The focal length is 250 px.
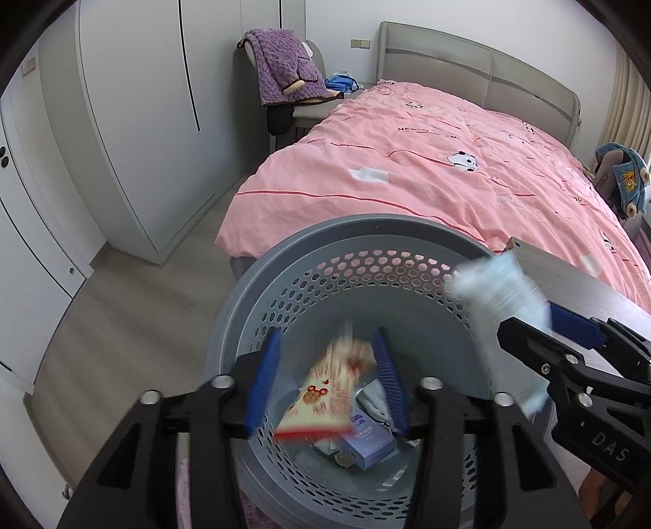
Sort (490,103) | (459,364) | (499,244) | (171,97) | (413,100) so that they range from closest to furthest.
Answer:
(459,364) → (499,244) → (171,97) → (413,100) → (490,103)

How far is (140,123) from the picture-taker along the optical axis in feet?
2.064

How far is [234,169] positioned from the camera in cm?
136.6

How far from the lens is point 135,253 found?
1.024 m

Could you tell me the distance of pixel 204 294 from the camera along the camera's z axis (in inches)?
37.08

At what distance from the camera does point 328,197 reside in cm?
41.5

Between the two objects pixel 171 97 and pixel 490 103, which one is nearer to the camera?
pixel 171 97

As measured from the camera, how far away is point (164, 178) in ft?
2.890

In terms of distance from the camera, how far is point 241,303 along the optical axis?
0.532ft

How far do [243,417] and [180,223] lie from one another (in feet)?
4.181

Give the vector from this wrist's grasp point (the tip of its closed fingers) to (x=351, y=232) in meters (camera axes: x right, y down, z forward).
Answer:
(0.022, -0.074, 0.090)

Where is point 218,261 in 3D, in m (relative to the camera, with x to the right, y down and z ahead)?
(-0.486, -0.074, 1.051)

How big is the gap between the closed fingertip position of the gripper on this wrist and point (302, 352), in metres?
0.150

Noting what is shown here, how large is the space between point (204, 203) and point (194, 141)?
36.2 cm

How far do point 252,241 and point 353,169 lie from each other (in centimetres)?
23.6

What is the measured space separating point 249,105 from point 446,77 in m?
1.495

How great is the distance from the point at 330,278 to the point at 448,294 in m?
0.128

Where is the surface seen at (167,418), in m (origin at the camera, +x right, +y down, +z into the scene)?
(-0.054, 0.048, 0.063)

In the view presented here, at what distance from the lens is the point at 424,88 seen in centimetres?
128.5

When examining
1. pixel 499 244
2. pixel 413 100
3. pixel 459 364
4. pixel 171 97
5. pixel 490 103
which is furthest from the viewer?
pixel 490 103

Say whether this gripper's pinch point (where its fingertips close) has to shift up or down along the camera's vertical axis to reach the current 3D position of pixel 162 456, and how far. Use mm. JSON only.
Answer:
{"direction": "down", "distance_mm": 20}

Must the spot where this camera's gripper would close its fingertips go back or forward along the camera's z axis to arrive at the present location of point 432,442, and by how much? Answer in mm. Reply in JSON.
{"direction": "back", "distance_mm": 78}

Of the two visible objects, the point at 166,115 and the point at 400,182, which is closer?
the point at 400,182

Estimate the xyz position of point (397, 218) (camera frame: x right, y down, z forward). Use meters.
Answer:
(0.064, -0.054, 0.218)

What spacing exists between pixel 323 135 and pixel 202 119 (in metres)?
0.792

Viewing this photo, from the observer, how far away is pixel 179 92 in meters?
0.733
